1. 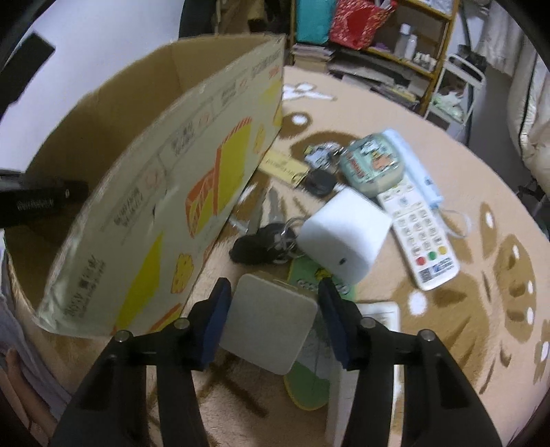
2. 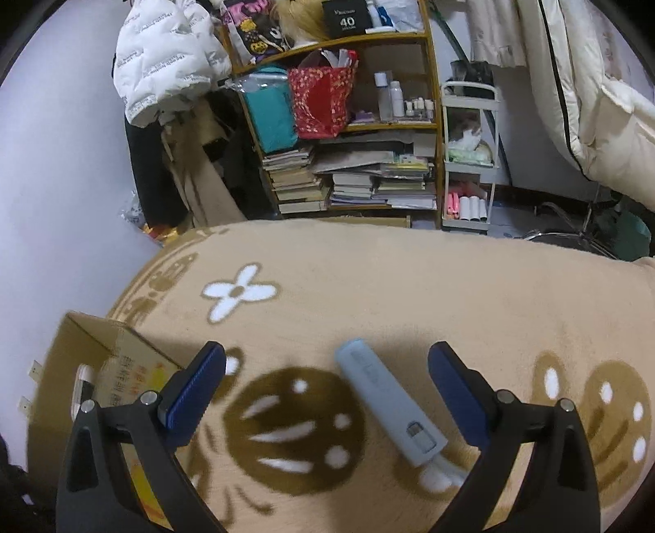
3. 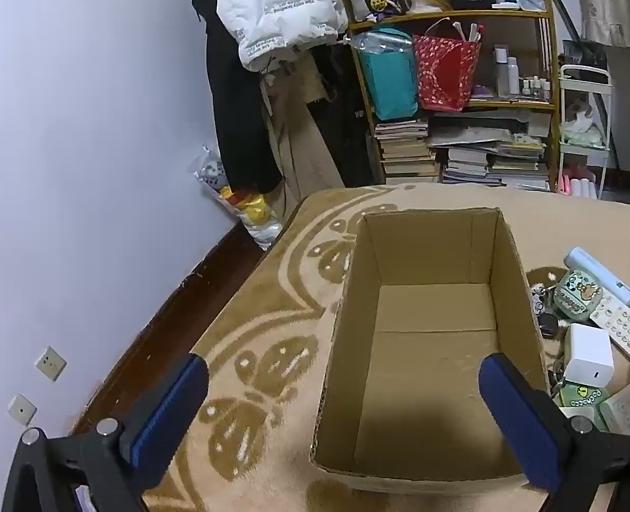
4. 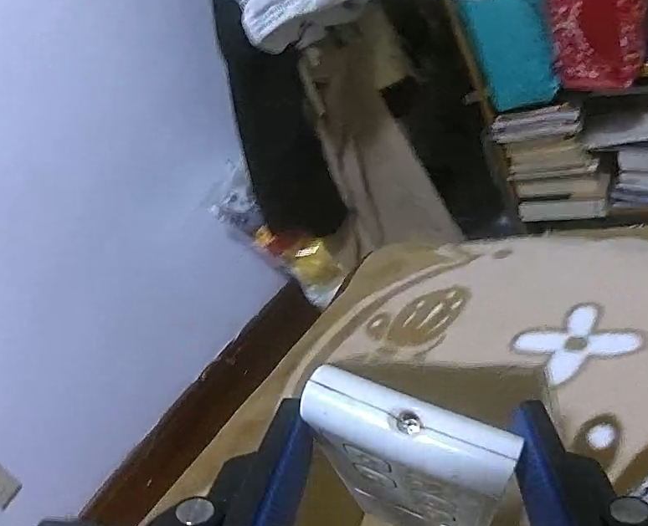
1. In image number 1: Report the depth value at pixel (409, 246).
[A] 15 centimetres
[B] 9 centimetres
A
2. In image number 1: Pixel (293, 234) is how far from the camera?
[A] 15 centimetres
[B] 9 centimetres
A
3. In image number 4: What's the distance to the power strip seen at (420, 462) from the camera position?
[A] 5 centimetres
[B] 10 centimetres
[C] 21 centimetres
B
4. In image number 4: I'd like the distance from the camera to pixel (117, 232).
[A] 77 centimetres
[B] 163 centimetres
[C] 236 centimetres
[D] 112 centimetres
D
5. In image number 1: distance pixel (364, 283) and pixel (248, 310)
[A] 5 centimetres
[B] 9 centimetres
B
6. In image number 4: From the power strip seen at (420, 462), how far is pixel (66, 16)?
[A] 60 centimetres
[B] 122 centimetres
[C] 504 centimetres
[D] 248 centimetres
B
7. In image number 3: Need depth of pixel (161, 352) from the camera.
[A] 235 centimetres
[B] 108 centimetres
B
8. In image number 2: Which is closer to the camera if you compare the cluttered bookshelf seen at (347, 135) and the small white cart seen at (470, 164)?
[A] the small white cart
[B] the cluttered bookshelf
A
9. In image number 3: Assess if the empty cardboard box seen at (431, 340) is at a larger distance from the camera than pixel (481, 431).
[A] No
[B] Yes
B
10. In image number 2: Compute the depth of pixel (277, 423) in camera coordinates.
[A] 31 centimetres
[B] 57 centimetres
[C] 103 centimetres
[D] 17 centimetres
D
